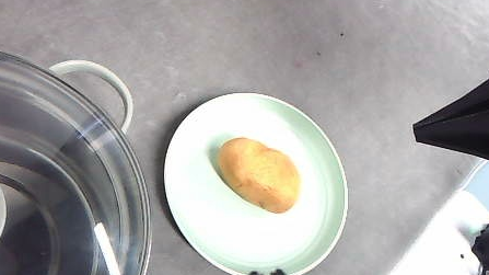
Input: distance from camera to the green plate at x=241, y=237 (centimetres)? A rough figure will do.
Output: 51
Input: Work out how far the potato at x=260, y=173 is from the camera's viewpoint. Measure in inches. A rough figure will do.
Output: 19
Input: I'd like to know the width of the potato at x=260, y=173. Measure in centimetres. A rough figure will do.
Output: 6
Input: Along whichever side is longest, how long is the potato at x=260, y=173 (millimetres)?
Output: 92
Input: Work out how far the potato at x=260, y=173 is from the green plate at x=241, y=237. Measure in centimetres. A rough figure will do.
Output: 7
